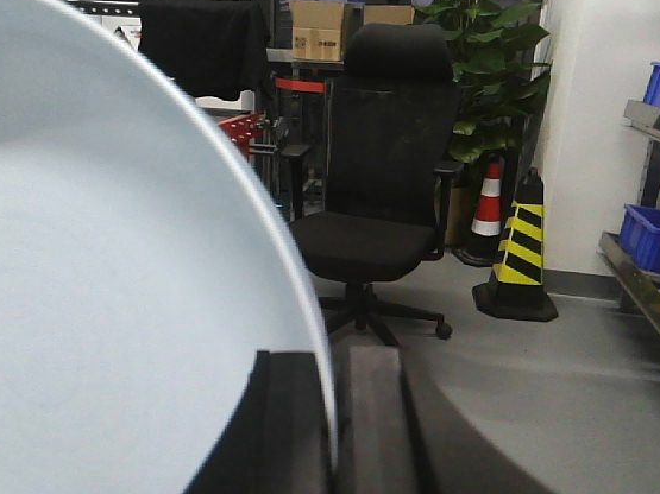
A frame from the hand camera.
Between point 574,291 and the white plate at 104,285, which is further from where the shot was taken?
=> point 574,291
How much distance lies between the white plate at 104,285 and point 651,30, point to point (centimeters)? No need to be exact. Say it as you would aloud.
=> two hundred fifty-seven centimetres
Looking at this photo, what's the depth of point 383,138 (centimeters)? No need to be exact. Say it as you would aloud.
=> two hundred twelve centimetres
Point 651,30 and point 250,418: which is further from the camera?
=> point 651,30
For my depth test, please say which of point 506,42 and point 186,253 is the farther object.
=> point 506,42
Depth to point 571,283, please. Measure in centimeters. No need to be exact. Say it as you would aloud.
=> two hundred sixty-two centimetres
